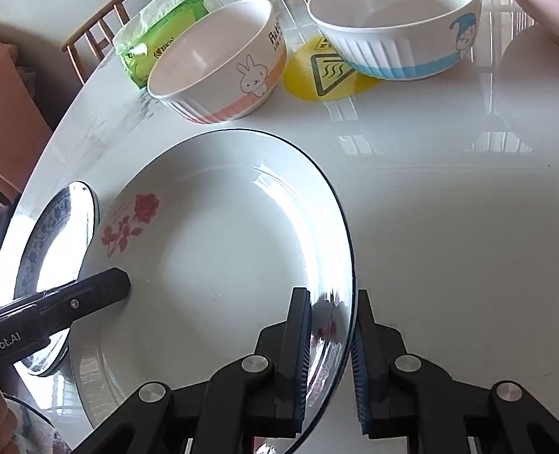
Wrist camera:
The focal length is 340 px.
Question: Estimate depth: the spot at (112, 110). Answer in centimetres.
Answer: 41.2 cm

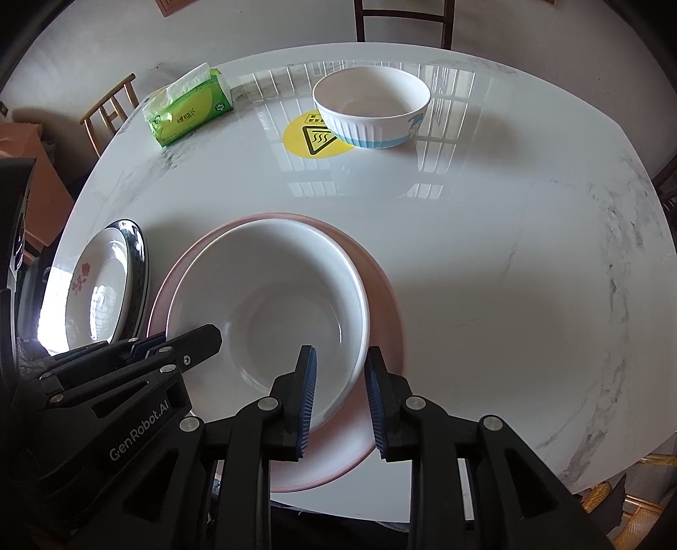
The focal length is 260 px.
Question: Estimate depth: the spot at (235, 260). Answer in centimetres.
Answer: 14.8 cm

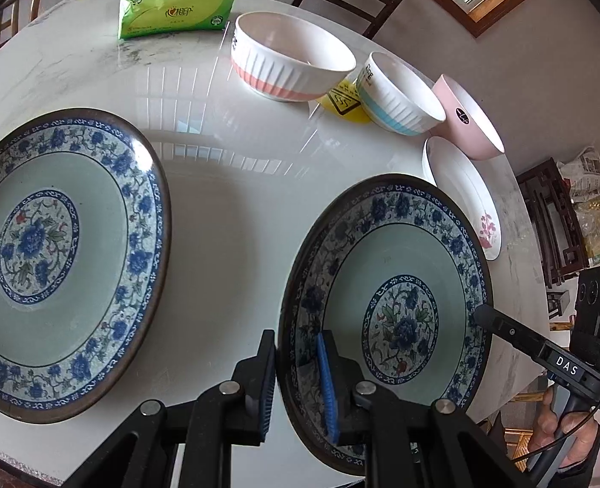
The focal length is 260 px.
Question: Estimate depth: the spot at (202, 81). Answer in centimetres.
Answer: 19.5 cm

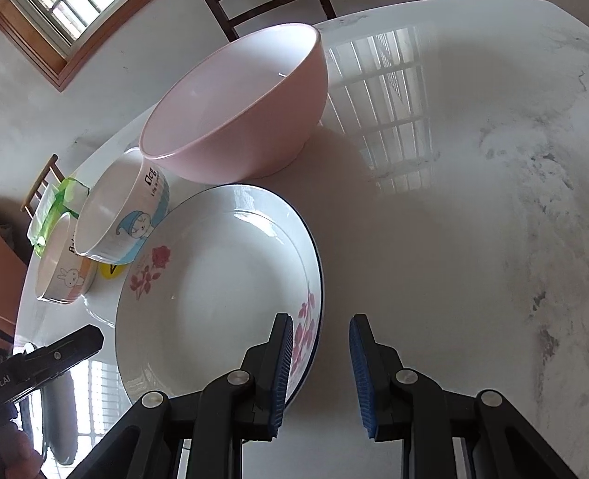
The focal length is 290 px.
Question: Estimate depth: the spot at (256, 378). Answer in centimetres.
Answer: 7.9 cm

